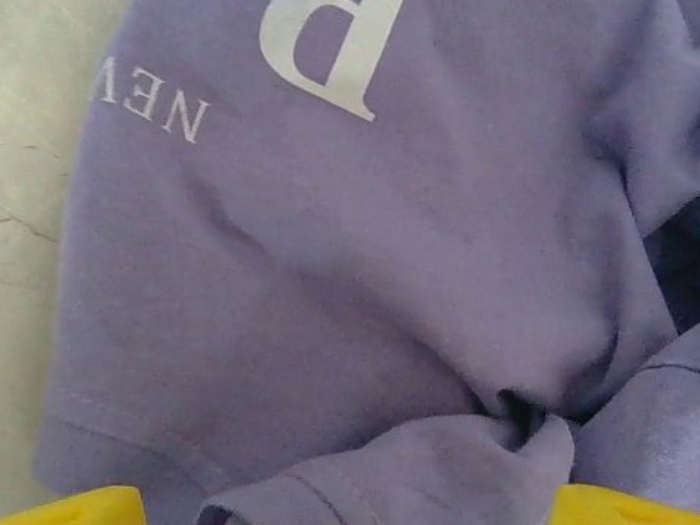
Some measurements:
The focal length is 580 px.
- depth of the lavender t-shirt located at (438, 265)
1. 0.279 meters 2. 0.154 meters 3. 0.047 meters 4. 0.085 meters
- 2.
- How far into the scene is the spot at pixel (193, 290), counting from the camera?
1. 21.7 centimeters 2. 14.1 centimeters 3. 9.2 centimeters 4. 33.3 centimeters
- 2.
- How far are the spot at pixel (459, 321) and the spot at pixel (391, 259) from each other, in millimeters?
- 24 millimeters
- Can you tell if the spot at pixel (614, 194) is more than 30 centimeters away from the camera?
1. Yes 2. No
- 2.
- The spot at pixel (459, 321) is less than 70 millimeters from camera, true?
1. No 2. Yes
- 1.
